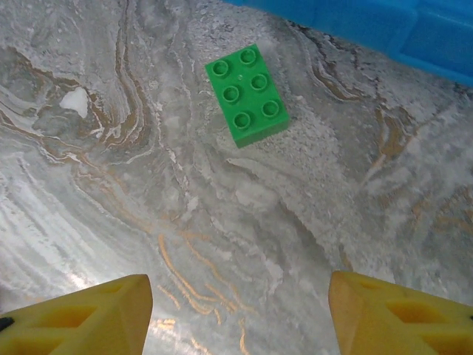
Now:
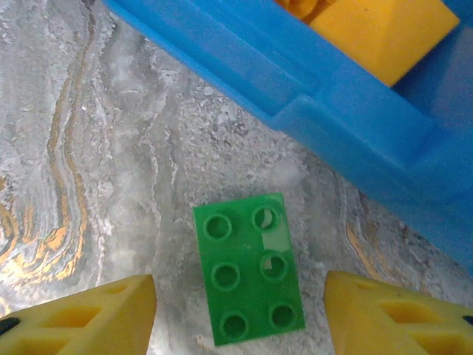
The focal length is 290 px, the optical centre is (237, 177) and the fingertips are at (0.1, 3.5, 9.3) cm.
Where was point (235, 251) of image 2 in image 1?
[234, 80]
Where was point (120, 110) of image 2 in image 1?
[153, 38]
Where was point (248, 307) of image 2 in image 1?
[248, 108]
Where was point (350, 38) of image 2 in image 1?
out of view
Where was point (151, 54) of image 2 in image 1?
[165, 0]
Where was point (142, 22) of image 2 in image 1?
out of view
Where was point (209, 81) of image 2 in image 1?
[203, 5]
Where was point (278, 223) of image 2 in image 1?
[257, 60]
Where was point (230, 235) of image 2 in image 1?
[229, 72]
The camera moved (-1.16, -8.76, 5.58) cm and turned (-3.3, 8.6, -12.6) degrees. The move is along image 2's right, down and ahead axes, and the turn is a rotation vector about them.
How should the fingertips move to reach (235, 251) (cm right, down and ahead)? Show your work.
Match in image 1: (234, 80)
Lens distortion: small
With the camera's turn undone = (234, 80) rotated by (3.3, -8.6, 12.6) degrees = (214, 57)
Disparity in y = 57 - 251 = -194 px
Pixels from centre = 57 - 177 = -120 px
Depth = (focal length × move down - pixels from centre × move ahead) / disparity = (290 × (-8.76) - (-120) × 5.58) / (-194) = (-2540.4 - (-669.6)) / (-194) = -1870.8 / (-194) = 9.6 cm
Right of the camera = (x - centre x) × depth / focal length = (235 - 237) × 9.6 / 290 = -0.1 cm
Down from the camera = (y - centre y) × depth / focal length = (251 - 177) × 9.6 / 290 = 2.4 cm
From the fingertips = (right, down, depth) - fingertips = (-0.1, 2.4, 9.6) - (0.1, 3.5, 9.3) = (-0.2, -1.1, 0.3) cm
Would closing now pinch that exact spot? maybe
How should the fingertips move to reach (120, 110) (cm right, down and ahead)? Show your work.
Match in image 1: (153, 38)
Lens distortion: small
With the camera's turn undone = (153, 38) rotated by (3.3, -8.6, 12.6) degrees = (138, -12)
Disparity in y = -12 - 110 = -122 px
Pixels from centre = -12 - 177 = -189 px
Depth = (focal length × move down - pixels from centre × move ahead) / disparity = (290 × (-8.76) - (-189) × 5.58) / (-122) = (-2540.4 - (-1054.62)) / (-122) = -1485.78 / (-122) = 12.2 cm
Right of the camera = (x - centre x) × depth / focal length = (120 - 237) × 12.2 / 290 = -4.9 cm
Down from the camera = (y - centre y) × depth / focal length = (110 - 177) × 12.2 / 290 = -2.8 cm
From the fingertips = (right, down, depth) - fingertips = (-4.9, -2.8, 12.2) - (0.1, 3.5, 9.3) = (-5.0, -6.3, 2.9) cm
Would closing now pinch that exact spot? no
